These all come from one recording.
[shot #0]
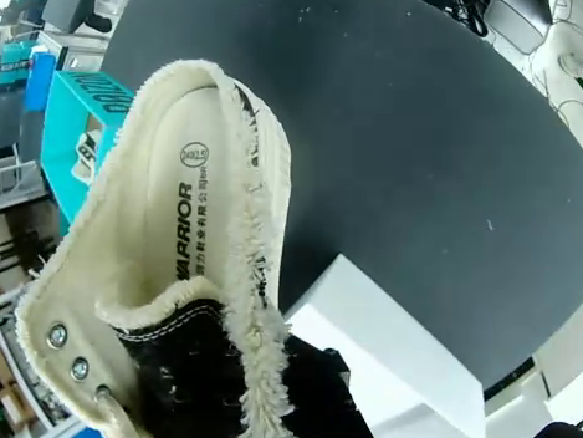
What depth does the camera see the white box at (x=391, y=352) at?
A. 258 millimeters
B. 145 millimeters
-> A
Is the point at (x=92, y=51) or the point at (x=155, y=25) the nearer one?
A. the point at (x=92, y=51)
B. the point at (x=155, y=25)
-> B
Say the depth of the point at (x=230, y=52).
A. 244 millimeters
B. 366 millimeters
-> B
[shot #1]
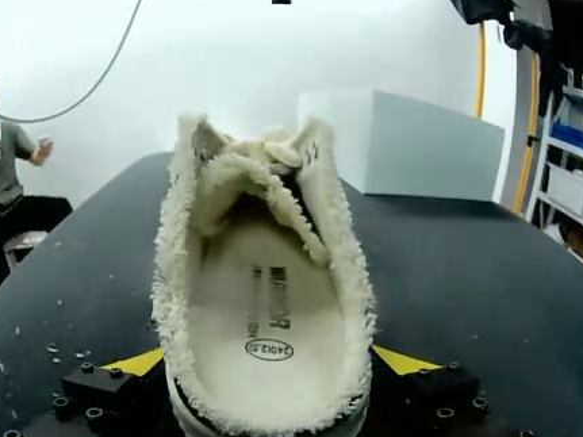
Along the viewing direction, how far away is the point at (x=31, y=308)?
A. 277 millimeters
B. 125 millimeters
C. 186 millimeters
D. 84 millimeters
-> B
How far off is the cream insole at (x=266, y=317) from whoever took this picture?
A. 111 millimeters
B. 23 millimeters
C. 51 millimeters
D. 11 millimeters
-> A
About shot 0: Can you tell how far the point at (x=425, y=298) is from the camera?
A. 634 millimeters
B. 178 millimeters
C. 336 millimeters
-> C
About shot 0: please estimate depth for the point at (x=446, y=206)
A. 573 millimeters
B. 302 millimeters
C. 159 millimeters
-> B
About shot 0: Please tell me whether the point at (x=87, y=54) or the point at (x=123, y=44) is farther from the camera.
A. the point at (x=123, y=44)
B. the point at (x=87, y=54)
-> B
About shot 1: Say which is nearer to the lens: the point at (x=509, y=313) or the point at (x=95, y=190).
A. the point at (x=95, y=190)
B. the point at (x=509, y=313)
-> B
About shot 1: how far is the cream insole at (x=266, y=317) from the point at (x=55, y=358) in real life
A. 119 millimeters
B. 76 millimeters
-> A
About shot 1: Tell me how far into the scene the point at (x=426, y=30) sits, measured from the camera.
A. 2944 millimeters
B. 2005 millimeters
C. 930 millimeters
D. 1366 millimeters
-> D
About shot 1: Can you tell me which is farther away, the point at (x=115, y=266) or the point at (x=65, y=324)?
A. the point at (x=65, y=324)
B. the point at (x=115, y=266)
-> B
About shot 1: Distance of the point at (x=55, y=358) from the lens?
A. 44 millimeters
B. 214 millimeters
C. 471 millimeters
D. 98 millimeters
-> D
